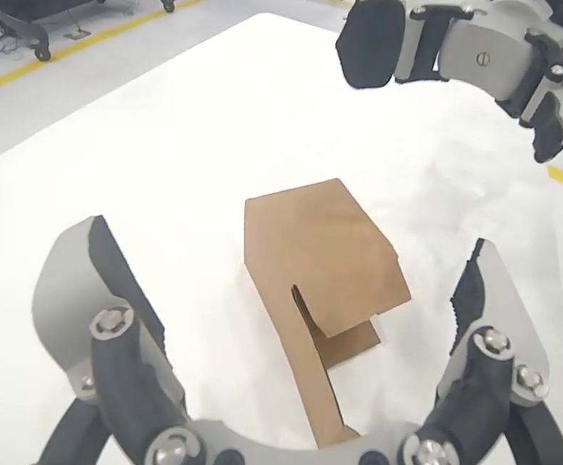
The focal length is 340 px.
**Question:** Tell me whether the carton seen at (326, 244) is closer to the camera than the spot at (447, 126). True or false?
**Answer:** True.

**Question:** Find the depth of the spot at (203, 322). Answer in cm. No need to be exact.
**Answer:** Approximately 27 cm.

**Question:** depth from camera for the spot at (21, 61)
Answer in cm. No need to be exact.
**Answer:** Approximately 180 cm.

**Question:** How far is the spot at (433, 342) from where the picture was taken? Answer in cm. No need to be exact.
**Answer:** Approximately 28 cm.

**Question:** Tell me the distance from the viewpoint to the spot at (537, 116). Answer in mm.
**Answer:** Approximately 172 mm.

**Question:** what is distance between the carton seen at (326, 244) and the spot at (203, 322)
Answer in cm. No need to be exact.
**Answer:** Approximately 12 cm.

